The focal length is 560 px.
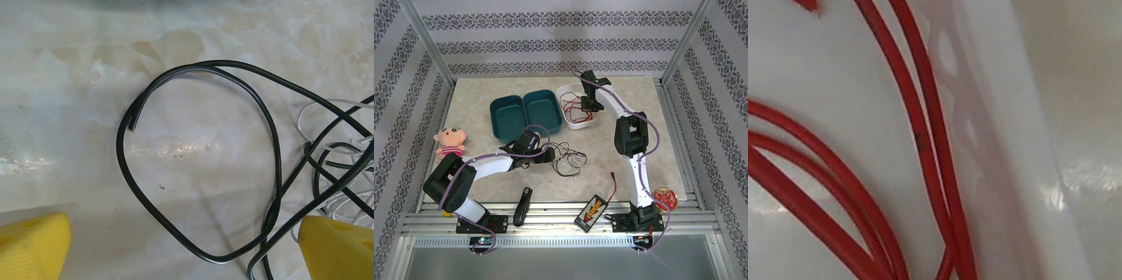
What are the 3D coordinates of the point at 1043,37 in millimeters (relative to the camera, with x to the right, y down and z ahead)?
(26, -25, 137)

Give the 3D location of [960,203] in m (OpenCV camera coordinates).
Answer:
(0.006, 0.016, 0.134)

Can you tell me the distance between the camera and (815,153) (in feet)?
0.438

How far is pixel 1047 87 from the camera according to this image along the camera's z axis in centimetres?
13.8

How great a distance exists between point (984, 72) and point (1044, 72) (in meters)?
0.015

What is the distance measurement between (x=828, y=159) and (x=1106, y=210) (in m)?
0.070

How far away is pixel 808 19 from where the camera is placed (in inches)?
5.15

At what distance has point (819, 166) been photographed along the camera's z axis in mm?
133

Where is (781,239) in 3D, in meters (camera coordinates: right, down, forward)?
(-0.037, 0.024, 0.134)

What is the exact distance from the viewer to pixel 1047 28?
137 mm

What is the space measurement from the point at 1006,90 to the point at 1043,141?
0.016 metres

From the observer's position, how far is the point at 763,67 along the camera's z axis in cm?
13.2

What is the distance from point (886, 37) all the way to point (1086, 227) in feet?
0.223

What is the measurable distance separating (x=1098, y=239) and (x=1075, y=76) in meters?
0.042

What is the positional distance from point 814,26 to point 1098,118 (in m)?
0.072

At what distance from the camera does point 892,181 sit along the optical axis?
0.134 meters

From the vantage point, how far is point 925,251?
13.5cm

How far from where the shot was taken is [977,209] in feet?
0.448
